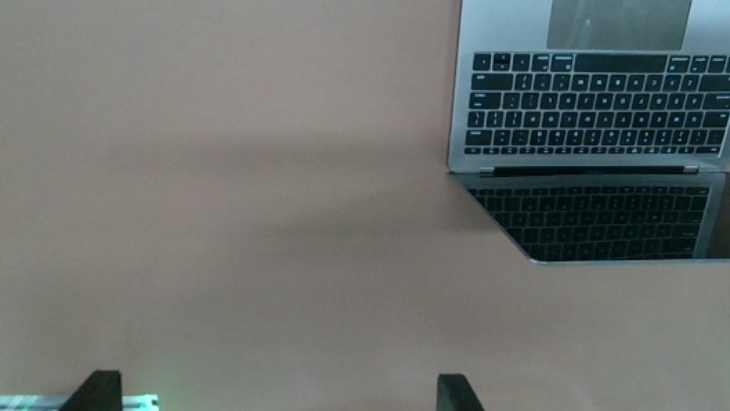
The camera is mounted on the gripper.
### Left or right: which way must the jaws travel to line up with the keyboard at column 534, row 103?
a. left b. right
b. right

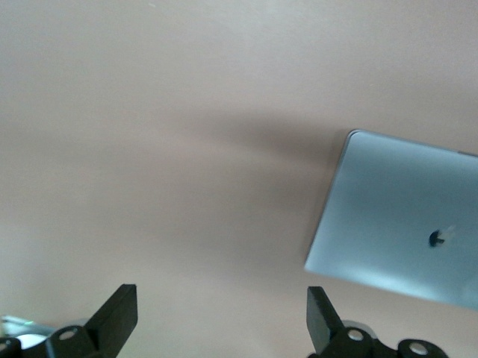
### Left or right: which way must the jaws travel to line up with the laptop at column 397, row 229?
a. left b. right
b. right

